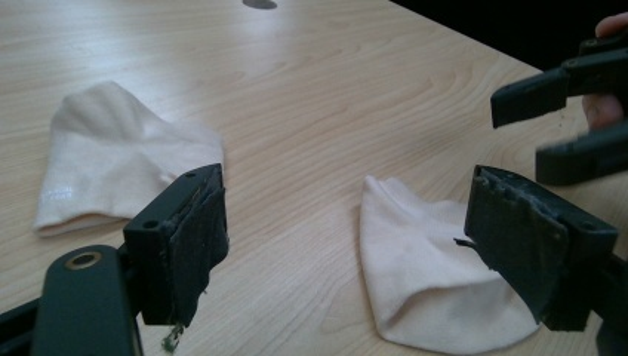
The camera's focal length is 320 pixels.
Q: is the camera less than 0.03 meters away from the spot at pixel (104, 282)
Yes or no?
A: No
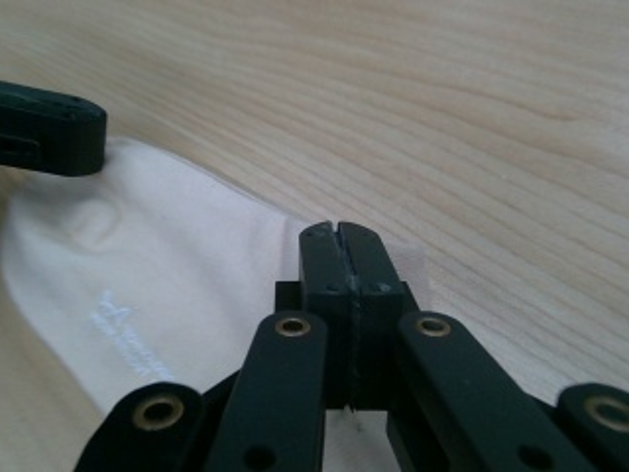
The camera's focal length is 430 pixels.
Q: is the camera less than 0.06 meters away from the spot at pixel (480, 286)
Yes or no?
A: No
